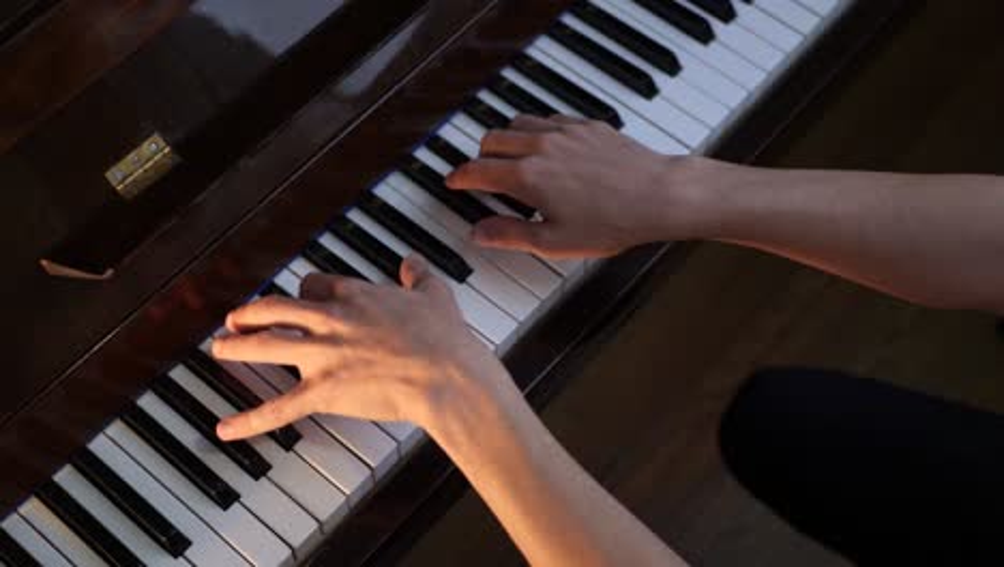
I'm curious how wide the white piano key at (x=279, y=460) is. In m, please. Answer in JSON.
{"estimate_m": 0.02}
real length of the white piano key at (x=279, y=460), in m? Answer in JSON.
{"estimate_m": 0.14}
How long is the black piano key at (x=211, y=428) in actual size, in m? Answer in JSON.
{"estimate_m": 0.09}
